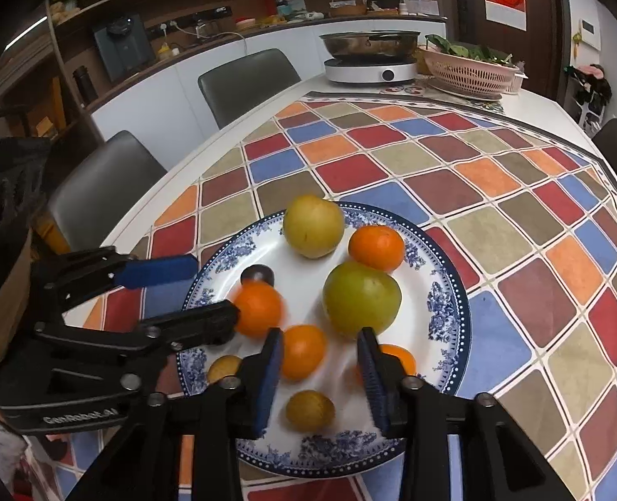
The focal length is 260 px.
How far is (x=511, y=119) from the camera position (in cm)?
34.5

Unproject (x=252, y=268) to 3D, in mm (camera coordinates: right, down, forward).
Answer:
(-42, 13, 190)

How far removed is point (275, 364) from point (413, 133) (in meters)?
0.359

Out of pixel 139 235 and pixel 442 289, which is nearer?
pixel 442 289

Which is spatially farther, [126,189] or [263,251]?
[126,189]

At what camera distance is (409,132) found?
33.1cm

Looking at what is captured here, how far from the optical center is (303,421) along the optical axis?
0.377ft

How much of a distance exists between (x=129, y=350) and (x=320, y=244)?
14.2 centimetres

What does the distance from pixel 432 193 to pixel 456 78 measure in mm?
386

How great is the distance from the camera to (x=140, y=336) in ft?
0.269

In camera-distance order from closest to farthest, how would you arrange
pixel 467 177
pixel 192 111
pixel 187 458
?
pixel 187 458, pixel 467 177, pixel 192 111

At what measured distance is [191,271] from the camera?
0.162 m

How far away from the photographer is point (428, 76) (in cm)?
57.5

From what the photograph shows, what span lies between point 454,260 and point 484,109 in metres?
0.437

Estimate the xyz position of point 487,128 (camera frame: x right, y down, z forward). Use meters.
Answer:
(0.300, -0.215, 0.321)

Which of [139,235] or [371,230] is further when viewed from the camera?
[139,235]

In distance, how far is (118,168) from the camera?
584 millimetres

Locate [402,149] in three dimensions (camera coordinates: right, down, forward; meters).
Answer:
(0.121, -0.134, 0.301)

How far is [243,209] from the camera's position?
0.926 feet

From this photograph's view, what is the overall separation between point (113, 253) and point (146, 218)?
23.1 centimetres

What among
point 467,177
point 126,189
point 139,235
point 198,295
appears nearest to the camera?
point 198,295

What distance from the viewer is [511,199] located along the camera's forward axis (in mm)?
212

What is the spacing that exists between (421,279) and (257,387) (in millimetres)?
139
